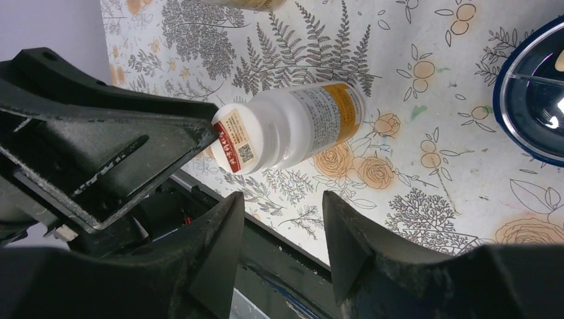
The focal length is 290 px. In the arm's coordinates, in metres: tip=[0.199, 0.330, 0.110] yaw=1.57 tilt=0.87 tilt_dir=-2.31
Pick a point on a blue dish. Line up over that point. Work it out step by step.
Blue dish: at (529, 83)
Spot straight below the gripper: (373, 152)
Error right in the picture ≈ 0.085 m
Error up in the picture ≈ 0.056 m
Picture right, in the arm's axes = (cos(yaw), sin(yaw)) = (cos(1.57), sin(1.57)) = (0.001, 1.000)
Picture up, in the arm's axes = (-sin(yaw), cos(yaw)) = (-1.000, 0.001)
Move = error right × picture right + error up × picture up = 0.085 × (0.001, 1.000) + 0.056 × (-1.000, 0.001) = (-0.056, 0.085) m
Target = tip + move = (0.199, 0.330) + (-0.056, 0.085) = (0.143, 0.415) m
Length of the move = √((-0.056)² + 0.085²) = 0.102 m
Already lined up (within 0.02 m)? 0.102 ≥ 0.02, so no
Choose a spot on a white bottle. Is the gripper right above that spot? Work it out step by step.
White bottle: at (277, 129)
Spot straight below the gripper: (373, 152)
Error right in the picture ≈ -0.012 m
Error up in the picture ≈ 0.033 m
Picture right, in the arm's axes = (cos(yaw), sin(yaw)) = (cos(1.57), sin(1.57)) = (0.001, 1.000)
Picture up, in the arm's axes = (-sin(yaw), cos(yaw)) = (-1.000, 0.001)
Move = error right × picture right + error up × picture up = -0.012 × (0.001, 1.000) + 0.033 × (-1.000, 0.001) = (-0.033, -0.012) m
Target = tip + move = (0.199, 0.330) + (-0.033, -0.012) = (0.166, 0.318) m
Length of the move = √((-0.033)² + (-0.012)²) = 0.035 m
Lined up (within 0.02 m)? 0.035 ≥ 0.02, so no
